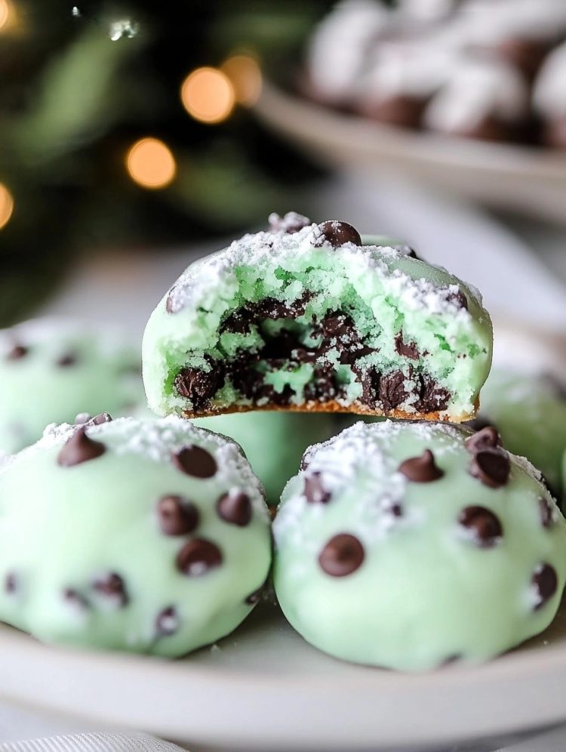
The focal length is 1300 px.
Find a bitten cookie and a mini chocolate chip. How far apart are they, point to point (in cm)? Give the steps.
Bitten cookie: pixel (318, 331), depth ≈ 24.5 cm
Mini chocolate chip: pixel (79, 449), depth ≈ 20.5 cm
Offset across the image ≈ 4.4 cm
Depth offset = 24.5 − 20.5 = 4.0 cm
Straight-line distance = √(offset across the image² + depth offset²) = √(4.4² + 4.0²) = 5.9 cm
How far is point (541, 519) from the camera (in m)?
0.206
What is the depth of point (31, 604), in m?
0.198
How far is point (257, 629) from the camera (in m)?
0.210
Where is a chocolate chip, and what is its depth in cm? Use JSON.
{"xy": [421, 468], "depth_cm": 20.3}
